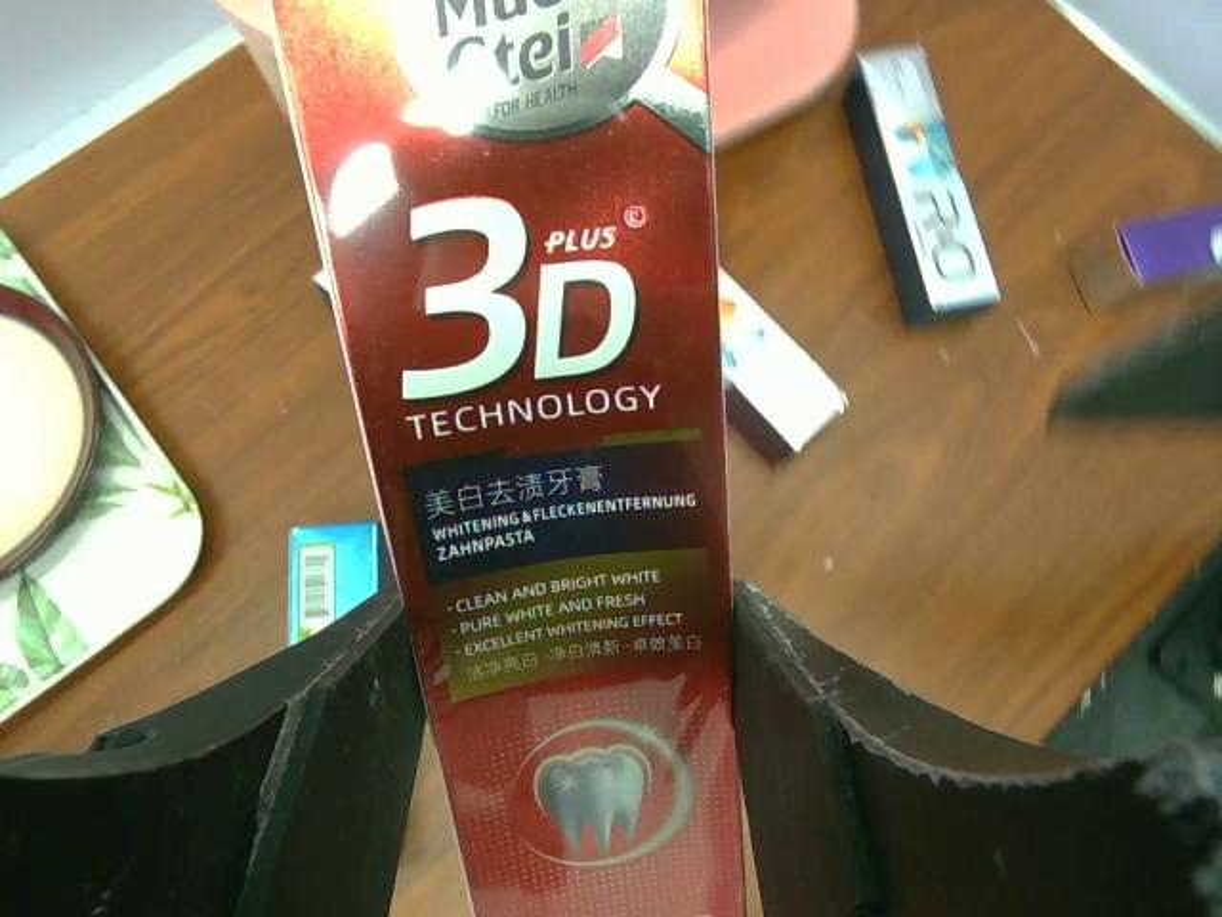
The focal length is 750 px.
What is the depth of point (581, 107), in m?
0.100
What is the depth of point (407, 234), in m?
0.102
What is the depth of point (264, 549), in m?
0.445
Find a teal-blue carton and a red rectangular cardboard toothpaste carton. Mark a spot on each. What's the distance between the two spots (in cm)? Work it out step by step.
Teal-blue carton: at (337, 562), depth ≈ 40.6 cm
Red rectangular cardboard toothpaste carton: at (506, 153), depth ≈ 10.1 cm
Offset in the image plane ≈ 17.0 cm
Depth offset = 40.6 - 10.1 = 30.5 cm
Total distance = sqrt(offset in the image plane^2 + depth offset^2) = sqrt(17.0^2 + 30.5^2) = 34.9 cm
